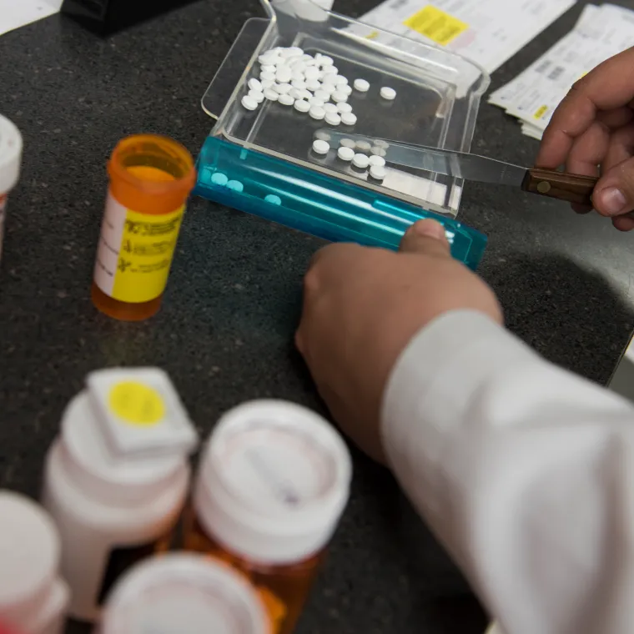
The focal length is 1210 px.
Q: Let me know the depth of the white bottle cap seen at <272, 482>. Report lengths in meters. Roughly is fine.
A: Close to 0.38 m.
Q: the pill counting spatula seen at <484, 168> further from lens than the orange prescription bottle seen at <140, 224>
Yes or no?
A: yes
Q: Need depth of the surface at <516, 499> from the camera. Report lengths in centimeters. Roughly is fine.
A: Approximately 41 cm.
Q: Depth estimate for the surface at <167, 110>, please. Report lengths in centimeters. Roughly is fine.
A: It's 64 cm away.
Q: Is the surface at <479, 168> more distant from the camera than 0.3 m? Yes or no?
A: yes
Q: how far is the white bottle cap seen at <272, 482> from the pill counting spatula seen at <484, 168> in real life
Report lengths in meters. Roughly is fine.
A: roughly 0.29 m
